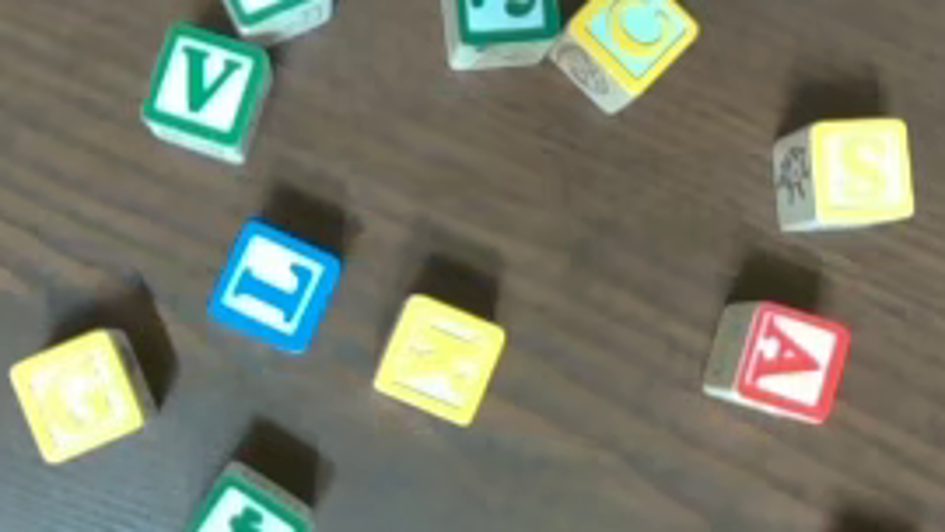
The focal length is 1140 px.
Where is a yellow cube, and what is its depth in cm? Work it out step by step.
Position in the image: (439, 362)
Opposite edges: (419, 409), (460, 312)
Span in the image = √((460 - 419)² + (409 - 312)²) = 105 px
Physical span ≈ 3.0 cm
Distance from the camera = focal length × physical span / span in the image = 1140 × 3.0 / 105 = 32.6 cm
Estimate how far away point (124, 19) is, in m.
0.360
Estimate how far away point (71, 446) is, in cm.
32.3
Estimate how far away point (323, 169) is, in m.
0.361
